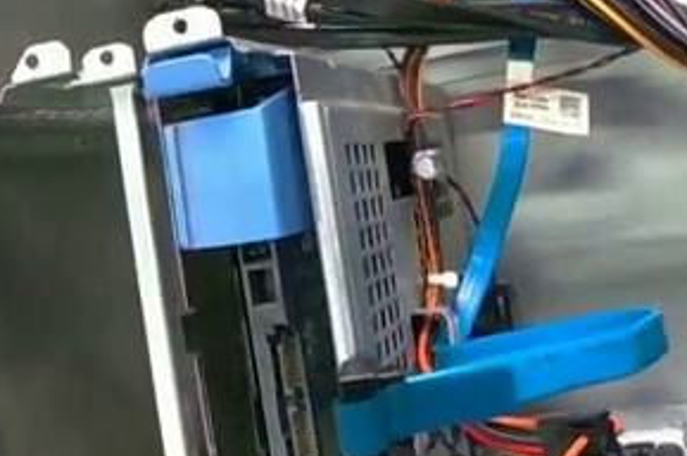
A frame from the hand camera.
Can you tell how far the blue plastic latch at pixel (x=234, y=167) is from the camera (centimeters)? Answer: 18.9
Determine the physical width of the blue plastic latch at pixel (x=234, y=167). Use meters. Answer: 0.028
